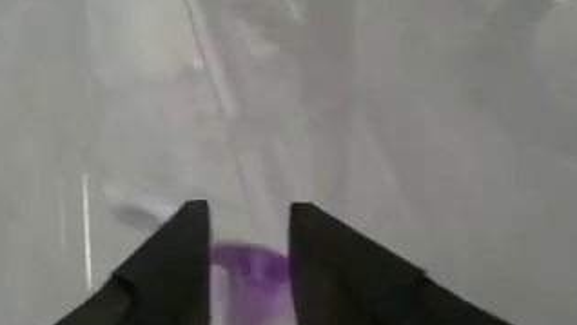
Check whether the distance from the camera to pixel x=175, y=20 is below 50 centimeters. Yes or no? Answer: Yes
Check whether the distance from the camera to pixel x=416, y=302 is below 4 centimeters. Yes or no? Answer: No
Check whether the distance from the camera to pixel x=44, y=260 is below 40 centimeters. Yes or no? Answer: Yes
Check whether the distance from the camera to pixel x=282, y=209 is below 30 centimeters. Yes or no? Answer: Yes
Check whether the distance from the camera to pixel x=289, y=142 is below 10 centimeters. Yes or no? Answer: No
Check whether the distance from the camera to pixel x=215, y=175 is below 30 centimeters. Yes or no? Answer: Yes
